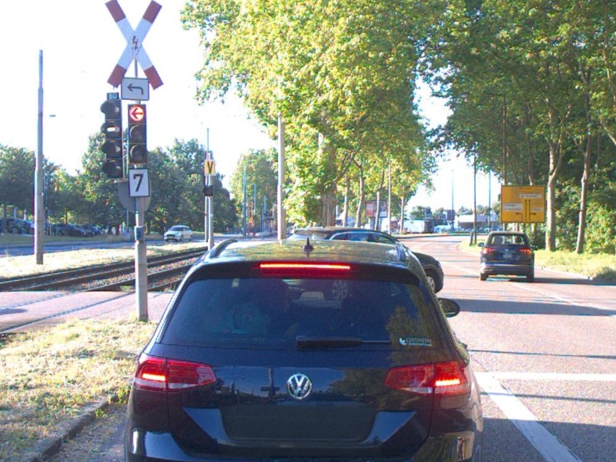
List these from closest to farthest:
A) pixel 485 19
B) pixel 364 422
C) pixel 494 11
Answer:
1. pixel 364 422
2. pixel 494 11
3. pixel 485 19

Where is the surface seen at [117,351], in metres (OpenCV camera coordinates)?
(-2.08, 1.25, 11.90)

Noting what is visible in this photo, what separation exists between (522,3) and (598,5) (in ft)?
14.7

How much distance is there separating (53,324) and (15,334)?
1.51m

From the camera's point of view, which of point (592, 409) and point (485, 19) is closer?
point (592, 409)

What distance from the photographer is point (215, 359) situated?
4798mm

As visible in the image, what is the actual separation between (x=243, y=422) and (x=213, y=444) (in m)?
0.30

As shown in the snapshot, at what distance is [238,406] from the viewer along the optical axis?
479cm

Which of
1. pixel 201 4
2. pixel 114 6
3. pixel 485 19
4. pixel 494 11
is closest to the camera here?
pixel 114 6

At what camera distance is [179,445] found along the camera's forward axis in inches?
189

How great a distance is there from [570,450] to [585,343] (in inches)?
298

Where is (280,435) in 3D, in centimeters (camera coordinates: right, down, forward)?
(-12, 86, 473)

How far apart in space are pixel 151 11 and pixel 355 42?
61.0ft

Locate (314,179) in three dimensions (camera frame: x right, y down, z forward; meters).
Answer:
(0.24, -1.85, 40.81)

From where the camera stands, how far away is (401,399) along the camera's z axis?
4.69 m

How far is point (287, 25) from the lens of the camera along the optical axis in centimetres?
3654

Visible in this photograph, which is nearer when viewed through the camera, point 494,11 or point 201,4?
point 494,11

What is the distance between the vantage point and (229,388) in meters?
4.67

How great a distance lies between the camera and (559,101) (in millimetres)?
62806

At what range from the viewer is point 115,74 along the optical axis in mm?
15386

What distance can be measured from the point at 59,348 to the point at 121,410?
153 inches

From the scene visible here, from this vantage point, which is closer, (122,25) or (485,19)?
(122,25)

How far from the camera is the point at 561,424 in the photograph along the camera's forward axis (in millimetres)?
8677
